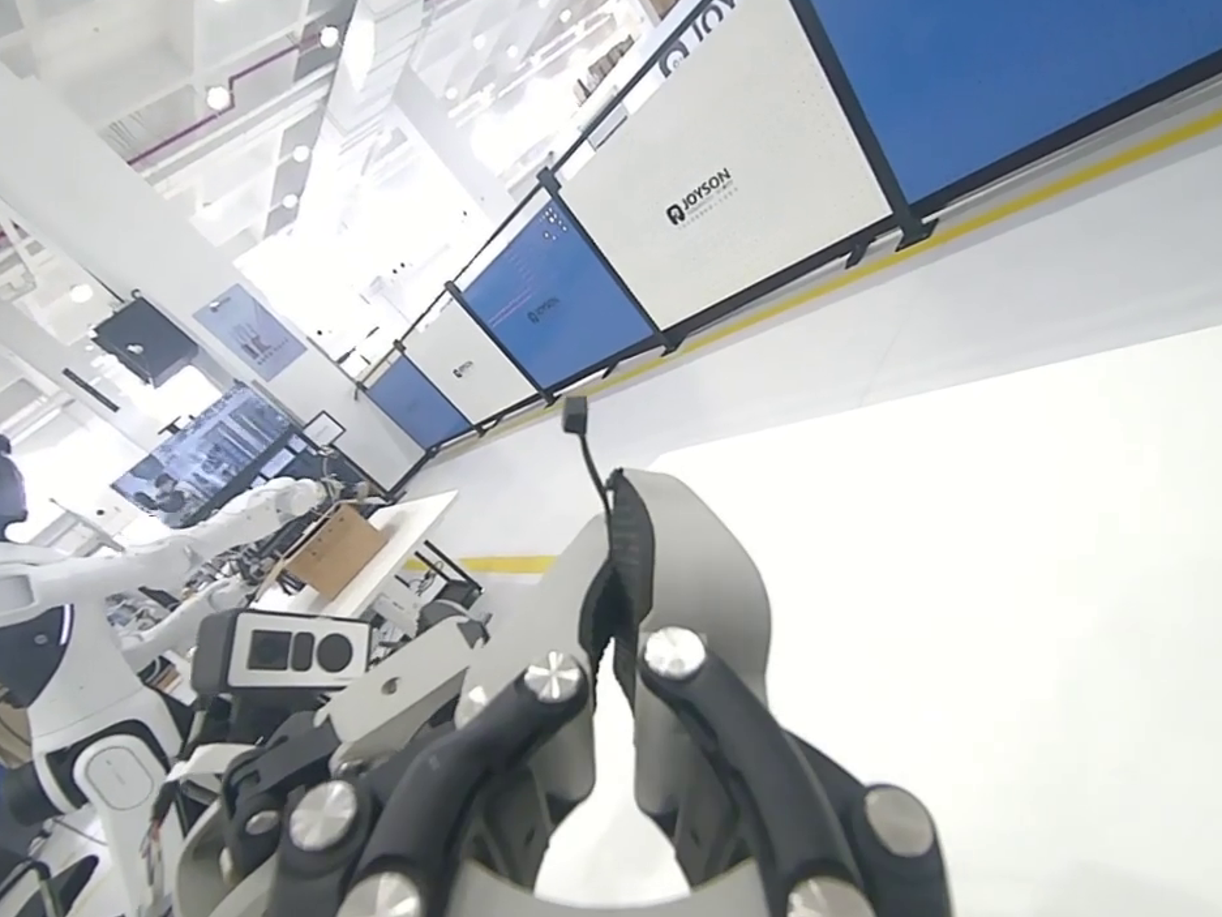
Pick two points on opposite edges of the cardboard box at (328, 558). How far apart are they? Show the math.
Physical size ≈ 23.7 cm
Opposite edges: (305, 584), (366, 517)
Apparent size = √((366 − 305)² + (584 − 517)²) = 91 px
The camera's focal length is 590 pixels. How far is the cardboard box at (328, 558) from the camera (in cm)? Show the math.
Depth = focal length × physical size ÷ apparent size = 590 × 23.7 ÷ 91 = 153.7 cm
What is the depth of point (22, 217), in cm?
404.9
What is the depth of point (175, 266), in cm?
458.4
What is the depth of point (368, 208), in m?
5.120
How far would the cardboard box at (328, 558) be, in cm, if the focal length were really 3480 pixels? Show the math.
Depth = focal length × physical size ÷ apparent size = 3480 × 23.7 ÷ 91 = 906.3 cm
